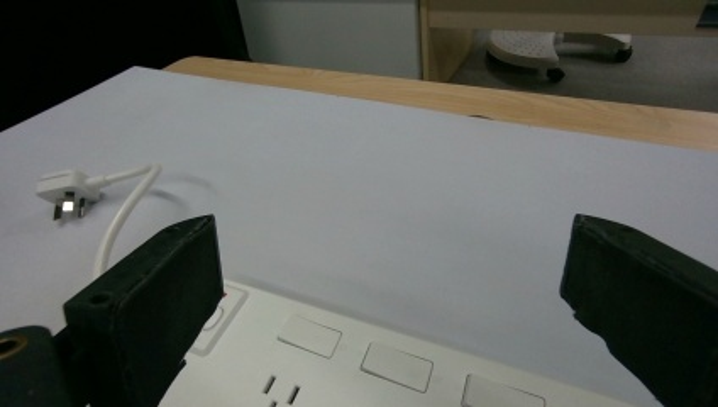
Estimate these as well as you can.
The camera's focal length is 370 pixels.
(1) The spot at pixel [347, 95] and the spot at pixel [393, 39]: how much farther off is the second one? Measure in centimeters.
Solution: 93.5 cm
(2) Locate a plug and estimate the distance from the camera (centimeters).
Solution: [65, 187], 29.7 cm
